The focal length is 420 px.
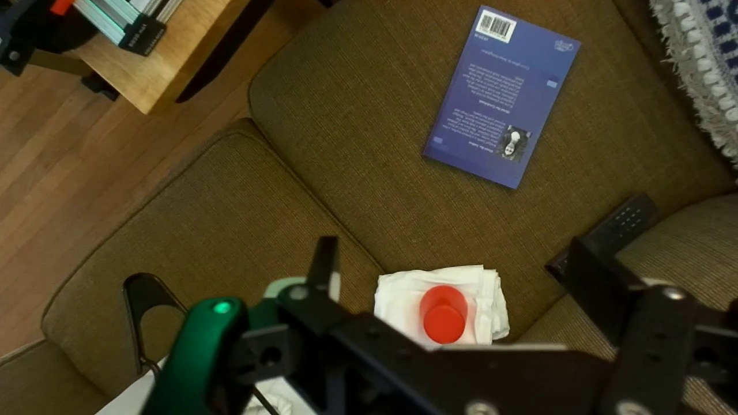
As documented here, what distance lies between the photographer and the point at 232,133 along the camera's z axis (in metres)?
0.703

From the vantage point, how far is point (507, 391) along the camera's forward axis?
0.273ft

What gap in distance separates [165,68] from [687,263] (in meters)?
0.657

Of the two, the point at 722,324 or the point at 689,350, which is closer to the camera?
the point at 689,350

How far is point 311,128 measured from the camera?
2.224 ft

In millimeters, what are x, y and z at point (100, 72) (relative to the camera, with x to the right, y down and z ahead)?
(-278, -140, 434)

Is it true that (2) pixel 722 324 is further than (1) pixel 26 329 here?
No

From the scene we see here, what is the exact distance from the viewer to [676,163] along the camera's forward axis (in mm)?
644

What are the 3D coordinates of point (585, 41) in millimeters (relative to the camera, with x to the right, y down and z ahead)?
(314, -247, 623)

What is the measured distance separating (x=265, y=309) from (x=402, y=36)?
0.596 meters

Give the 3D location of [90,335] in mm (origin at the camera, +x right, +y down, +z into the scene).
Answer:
(-520, 235, 783)

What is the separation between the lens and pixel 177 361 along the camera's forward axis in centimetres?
8.9

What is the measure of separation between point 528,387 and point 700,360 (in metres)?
0.063

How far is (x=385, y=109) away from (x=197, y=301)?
0.465m

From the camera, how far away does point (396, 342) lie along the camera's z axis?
89 mm

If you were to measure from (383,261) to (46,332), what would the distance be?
2.135 ft

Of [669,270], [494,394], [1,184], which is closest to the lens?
[494,394]

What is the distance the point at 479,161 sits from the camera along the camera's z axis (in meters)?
0.654

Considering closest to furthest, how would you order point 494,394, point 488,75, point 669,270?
point 494,394
point 669,270
point 488,75

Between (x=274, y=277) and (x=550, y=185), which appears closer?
(x=550, y=185)

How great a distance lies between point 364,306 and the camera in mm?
720

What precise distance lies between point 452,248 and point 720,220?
0.363 meters

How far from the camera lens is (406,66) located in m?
0.640
